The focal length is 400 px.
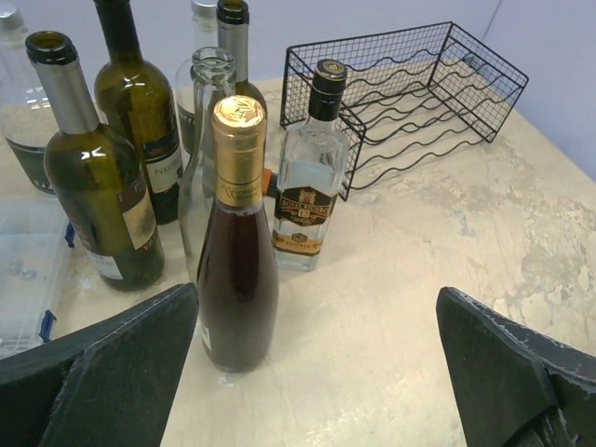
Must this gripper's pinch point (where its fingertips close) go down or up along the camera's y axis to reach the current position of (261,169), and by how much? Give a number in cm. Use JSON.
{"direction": "up", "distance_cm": 5.7}

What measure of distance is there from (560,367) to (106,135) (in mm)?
364

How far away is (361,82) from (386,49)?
0.117 meters

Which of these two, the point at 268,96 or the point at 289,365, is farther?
the point at 268,96

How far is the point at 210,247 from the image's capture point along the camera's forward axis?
29.4 cm

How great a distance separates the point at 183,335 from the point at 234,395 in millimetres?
334

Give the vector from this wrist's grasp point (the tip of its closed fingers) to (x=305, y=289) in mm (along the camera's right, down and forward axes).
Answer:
(4, 60, 375)

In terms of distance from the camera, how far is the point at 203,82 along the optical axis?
0.290 meters

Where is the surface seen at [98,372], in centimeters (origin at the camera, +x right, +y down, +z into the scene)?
(-4.2, 3.2, 8.9)

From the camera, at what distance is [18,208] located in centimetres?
50.2

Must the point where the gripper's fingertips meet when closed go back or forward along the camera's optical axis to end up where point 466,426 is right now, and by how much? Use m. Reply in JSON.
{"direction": "back", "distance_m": 0.037}

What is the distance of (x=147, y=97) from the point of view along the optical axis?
0.415m

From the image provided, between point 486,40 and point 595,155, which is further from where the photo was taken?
point 486,40

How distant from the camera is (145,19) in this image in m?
0.648

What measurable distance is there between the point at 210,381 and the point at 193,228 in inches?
6.91

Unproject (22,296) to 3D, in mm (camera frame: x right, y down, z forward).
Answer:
(-279, 75, 434)

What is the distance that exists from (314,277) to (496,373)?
448mm

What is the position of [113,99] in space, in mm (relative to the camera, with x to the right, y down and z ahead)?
(-179, -121, 408)

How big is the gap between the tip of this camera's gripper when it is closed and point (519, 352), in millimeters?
79

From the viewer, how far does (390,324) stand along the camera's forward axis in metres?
0.505

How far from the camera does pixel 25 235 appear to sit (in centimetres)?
48.1

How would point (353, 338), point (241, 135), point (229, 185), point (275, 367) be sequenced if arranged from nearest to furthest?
point (241, 135) → point (229, 185) → point (275, 367) → point (353, 338)

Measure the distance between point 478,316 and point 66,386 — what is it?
0.311 feet

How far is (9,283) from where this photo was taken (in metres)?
0.442

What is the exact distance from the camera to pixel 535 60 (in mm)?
850

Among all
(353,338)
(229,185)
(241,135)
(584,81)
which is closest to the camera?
(241,135)

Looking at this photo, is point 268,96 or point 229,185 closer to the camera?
point 229,185
